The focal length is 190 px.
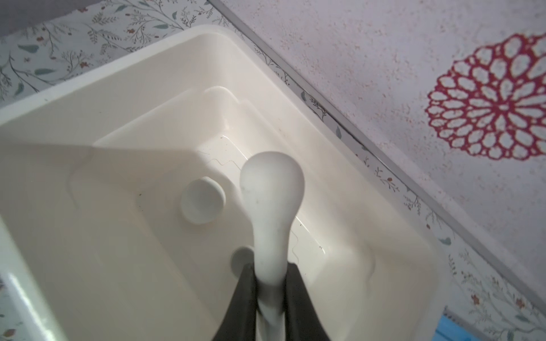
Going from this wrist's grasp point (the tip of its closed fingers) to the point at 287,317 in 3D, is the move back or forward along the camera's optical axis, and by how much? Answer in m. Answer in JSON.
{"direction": "back", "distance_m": 0.022}

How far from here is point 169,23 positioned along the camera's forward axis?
0.429m

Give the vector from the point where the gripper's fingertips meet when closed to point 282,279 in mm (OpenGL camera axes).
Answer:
(6, 5, 13)

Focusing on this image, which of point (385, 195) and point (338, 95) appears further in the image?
point (338, 95)

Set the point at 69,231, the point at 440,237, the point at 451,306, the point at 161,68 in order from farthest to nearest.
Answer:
the point at 440,237
the point at 451,306
the point at 161,68
the point at 69,231

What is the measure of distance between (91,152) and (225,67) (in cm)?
16.7

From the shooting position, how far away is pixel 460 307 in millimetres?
319

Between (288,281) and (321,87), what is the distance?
44.1 cm

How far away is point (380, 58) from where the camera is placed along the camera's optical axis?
330 mm

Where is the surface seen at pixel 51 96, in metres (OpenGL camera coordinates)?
(-0.172, 0.050, -0.149)

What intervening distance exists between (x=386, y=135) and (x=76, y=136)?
48.7 cm

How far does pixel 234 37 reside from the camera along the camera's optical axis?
0.205m

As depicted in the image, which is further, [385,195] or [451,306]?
[451,306]

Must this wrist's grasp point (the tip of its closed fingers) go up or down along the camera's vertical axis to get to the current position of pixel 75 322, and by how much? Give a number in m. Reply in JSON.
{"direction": "down", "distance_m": 0.038}

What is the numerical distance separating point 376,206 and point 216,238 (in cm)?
22.8

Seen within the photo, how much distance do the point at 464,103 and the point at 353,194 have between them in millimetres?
256

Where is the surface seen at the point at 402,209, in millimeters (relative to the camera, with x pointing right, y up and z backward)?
(116, -36, -169)

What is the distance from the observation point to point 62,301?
0.381 ft

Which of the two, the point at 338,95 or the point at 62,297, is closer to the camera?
the point at 62,297

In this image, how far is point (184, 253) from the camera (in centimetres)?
28.0

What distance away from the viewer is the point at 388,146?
417 mm

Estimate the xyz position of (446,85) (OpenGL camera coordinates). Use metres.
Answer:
(0.267, 0.114, -0.291)

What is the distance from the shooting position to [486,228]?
373mm

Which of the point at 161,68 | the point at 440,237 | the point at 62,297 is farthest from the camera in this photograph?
the point at 440,237

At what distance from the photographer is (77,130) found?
0.573 ft

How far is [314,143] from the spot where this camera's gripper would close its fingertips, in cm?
13.2

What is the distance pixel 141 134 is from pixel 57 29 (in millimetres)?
369
